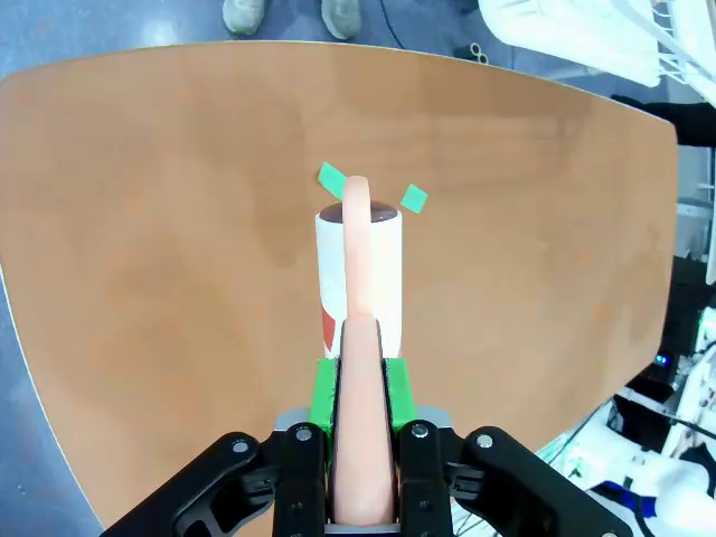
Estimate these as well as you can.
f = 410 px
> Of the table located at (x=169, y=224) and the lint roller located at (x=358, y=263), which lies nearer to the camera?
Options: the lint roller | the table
the lint roller
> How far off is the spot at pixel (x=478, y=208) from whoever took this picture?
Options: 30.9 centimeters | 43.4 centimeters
43.4 centimeters
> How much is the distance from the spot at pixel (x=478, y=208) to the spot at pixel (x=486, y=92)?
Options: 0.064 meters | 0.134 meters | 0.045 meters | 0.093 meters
0.134 meters
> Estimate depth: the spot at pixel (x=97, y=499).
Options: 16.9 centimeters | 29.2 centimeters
29.2 centimeters
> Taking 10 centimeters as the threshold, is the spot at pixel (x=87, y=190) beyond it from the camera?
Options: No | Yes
Yes
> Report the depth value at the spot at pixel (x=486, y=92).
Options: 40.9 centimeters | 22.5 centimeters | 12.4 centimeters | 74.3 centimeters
40.9 centimeters
